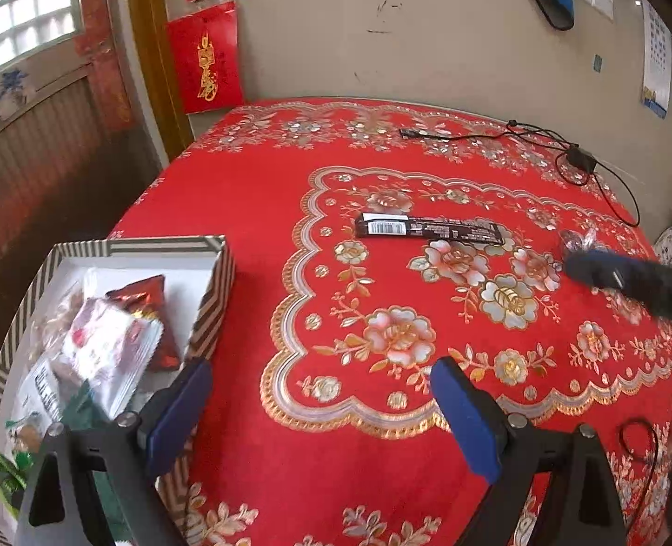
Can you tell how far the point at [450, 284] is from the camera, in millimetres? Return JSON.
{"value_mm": 215}
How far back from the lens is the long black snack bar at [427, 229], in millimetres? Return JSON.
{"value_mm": 242}
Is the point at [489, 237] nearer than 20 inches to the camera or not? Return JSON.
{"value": true}
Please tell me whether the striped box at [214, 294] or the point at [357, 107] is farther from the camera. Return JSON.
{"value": "point at [357, 107]"}
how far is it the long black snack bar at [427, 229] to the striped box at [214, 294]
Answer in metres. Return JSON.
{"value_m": 0.182}
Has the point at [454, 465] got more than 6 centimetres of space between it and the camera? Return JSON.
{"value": true}
